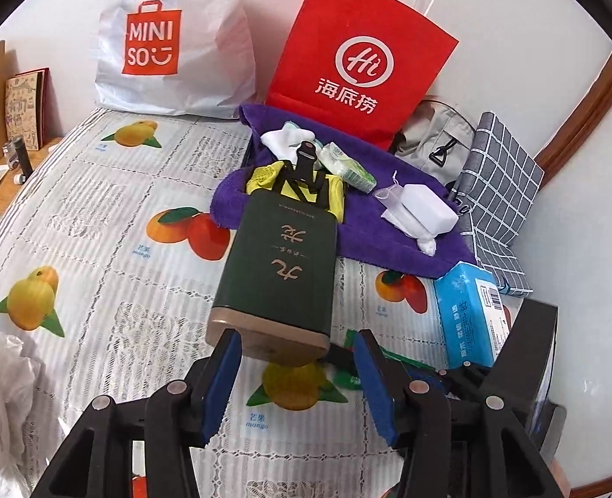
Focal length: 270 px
how much further back is the point at <223, 84> compared to the point at <361, 353>
Reply in plain English.
By about 192mm.
What's the depth to the point at <99, 316>? Reply in plain English.
161mm, roughly.
Which object lies further away from the lens, the point at <80, 302> or the point at <409, 292>? Reply in plain English.
The point at <409, 292>.
Is the point at <361, 226> nearer than 100mm to the camera or not? Answer yes or no.
no
Along the viewing direction, how far away is the point at <423, 173>? Reply in plain English.
That's 437mm.
distance the point at <423, 173> and the point at <361, 353>
Reply in plain English.
It's about 422mm.
